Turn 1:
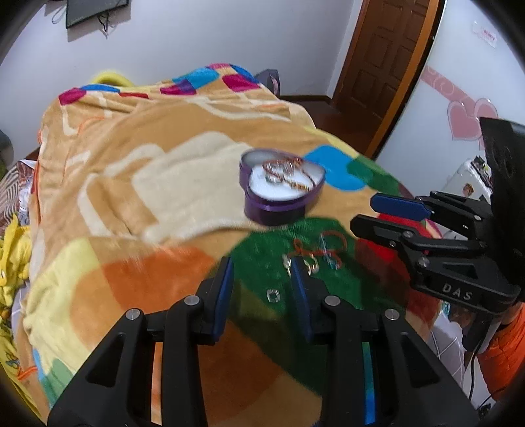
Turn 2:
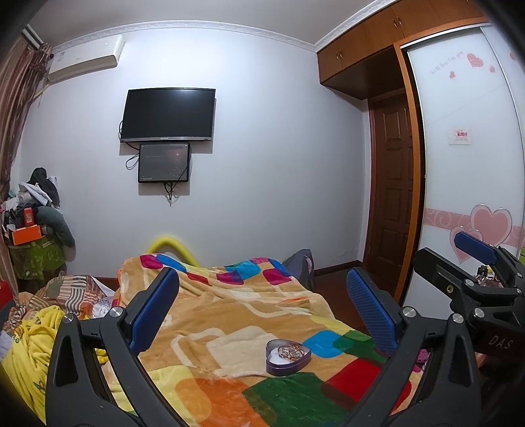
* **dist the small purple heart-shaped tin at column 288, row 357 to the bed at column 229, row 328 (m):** 0.17
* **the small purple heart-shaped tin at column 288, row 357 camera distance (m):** 0.35
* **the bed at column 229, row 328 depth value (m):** 0.45
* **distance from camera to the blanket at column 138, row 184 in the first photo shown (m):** 0.21
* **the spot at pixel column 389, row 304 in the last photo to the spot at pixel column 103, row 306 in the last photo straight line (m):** 0.90
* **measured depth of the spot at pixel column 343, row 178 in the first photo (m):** 0.27
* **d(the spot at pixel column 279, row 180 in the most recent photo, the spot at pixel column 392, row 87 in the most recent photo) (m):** 1.57
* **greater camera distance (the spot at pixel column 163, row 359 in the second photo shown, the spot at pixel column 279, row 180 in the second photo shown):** spot at pixel column 279, row 180 in the second photo shown
